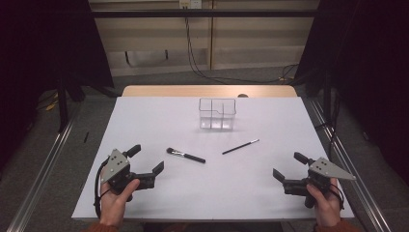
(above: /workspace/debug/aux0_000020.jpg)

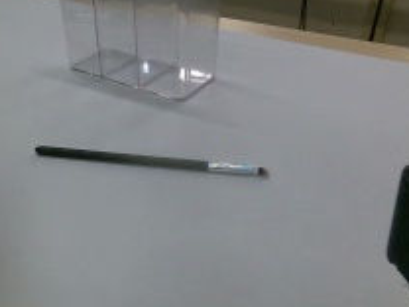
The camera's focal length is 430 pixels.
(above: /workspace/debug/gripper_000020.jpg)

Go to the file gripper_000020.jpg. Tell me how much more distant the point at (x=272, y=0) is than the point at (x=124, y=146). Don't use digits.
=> one hundred twenty-three centimetres
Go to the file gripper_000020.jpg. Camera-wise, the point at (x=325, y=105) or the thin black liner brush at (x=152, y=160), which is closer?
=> the thin black liner brush at (x=152, y=160)
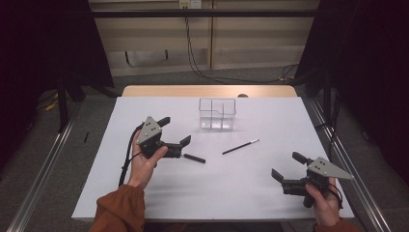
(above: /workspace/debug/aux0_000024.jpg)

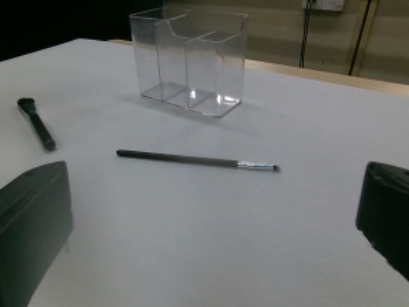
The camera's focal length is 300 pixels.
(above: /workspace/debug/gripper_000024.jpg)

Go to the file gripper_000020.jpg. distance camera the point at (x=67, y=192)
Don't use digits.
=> twenty-four centimetres
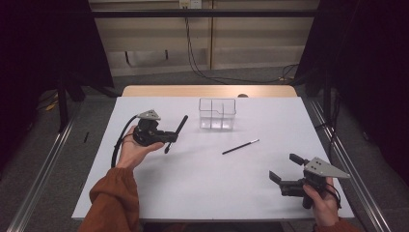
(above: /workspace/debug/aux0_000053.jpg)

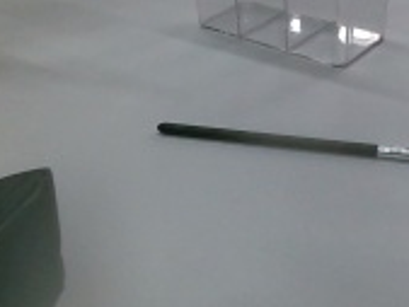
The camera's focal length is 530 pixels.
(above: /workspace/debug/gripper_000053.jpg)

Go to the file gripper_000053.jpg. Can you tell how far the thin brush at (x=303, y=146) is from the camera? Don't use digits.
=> twenty-six centimetres
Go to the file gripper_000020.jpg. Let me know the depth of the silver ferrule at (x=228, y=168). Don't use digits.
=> twenty-seven centimetres
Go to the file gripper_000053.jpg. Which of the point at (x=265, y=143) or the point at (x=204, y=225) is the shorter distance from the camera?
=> the point at (x=204, y=225)
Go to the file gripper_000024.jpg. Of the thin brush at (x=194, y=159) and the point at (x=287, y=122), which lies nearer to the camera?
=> the thin brush at (x=194, y=159)
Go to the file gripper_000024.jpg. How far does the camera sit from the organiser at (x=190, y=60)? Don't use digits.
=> thirty-two centimetres
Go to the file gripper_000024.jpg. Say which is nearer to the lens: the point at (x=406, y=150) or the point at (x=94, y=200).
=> the point at (x=94, y=200)
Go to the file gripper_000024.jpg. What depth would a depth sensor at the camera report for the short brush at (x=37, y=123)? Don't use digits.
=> thirty-two centimetres
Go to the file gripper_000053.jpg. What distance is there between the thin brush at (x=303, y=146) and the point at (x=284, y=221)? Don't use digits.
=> five centimetres
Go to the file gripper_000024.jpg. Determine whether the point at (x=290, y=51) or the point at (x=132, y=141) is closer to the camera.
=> the point at (x=132, y=141)
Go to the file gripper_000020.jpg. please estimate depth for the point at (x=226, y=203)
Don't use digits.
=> twenty-four centimetres
